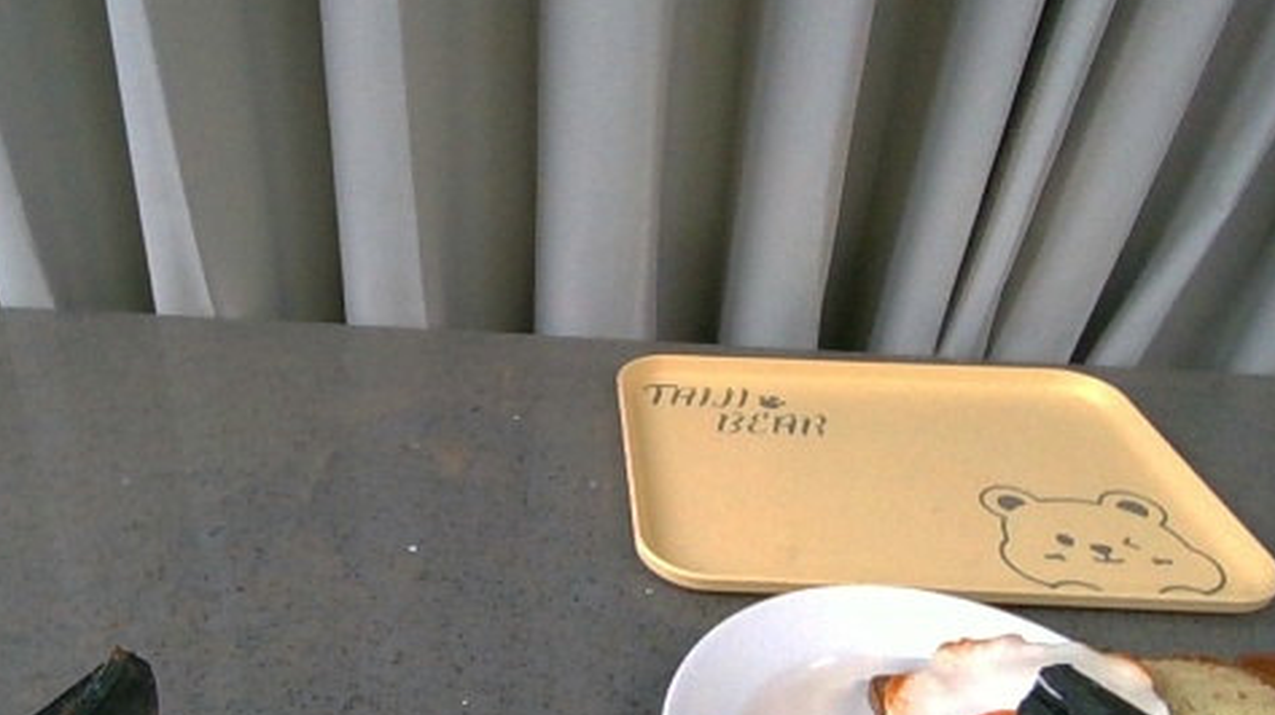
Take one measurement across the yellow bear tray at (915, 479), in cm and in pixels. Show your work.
Actual span ~ 30.3 cm
Edges: (629, 468), (1212, 494)
Span in the image = sqrt((1212 - 629)**2 + (494 - 468)**2) = 584 px
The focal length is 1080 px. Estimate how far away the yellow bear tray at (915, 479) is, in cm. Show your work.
Depth = focal length * actual span / span in the image = 1080 * 30.3 / 584 = 56.0 cm
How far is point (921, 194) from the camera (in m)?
0.654
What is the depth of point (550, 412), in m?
0.649
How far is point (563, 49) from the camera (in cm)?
61.9
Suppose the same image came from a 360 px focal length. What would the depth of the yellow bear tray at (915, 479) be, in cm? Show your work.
Depth = focal length * actual span / span in the image = 360 * 30.3 / 584 = 18.7 cm
